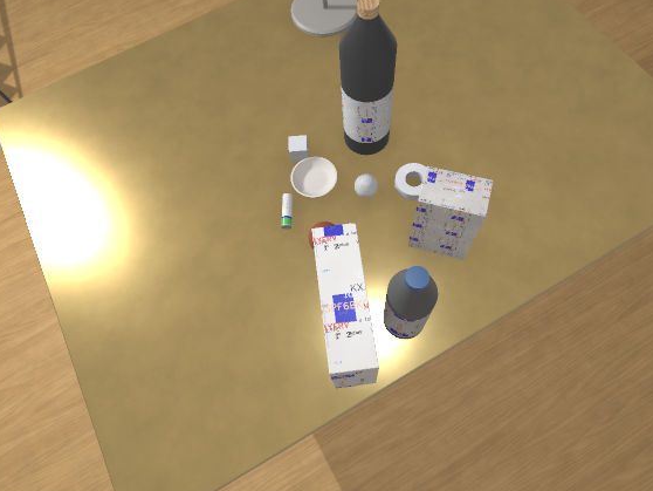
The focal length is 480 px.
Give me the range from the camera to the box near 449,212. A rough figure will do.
Relative to the camera, the box near 449,212 sits at a depth of 70 centimeters.
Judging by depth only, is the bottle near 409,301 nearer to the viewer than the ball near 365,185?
yes
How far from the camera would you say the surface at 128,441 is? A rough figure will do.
The depth at the surface at 128,441 is 76 centimeters.
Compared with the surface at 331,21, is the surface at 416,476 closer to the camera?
no
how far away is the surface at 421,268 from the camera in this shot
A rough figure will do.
The surface at 421,268 is at a depth of 61 centimeters.
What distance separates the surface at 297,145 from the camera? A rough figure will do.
Along the camera's viewing axis, the surface at 297,145 is 90 centimeters out.
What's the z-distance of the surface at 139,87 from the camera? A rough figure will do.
Along the camera's viewing axis, the surface at 139,87 is 103 centimeters out.
